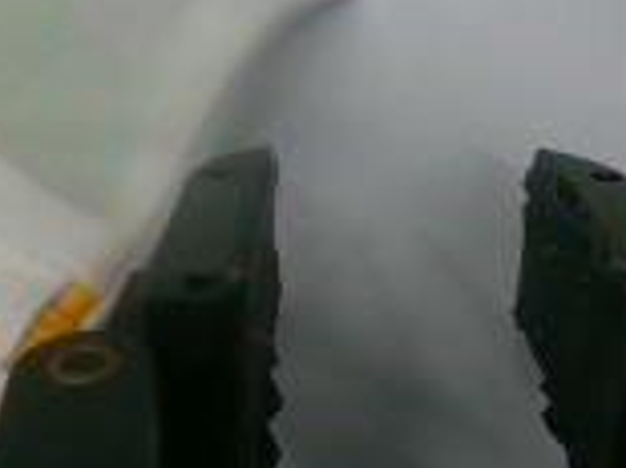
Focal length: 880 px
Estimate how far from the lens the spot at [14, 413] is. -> 6.4 cm
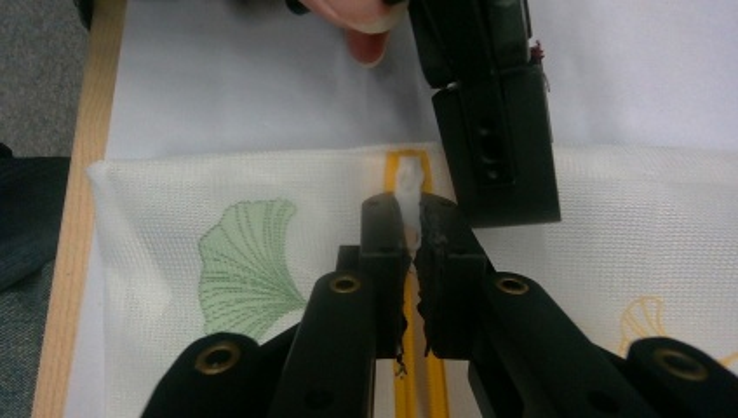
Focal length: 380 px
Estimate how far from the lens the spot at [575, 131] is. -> 16.3 cm
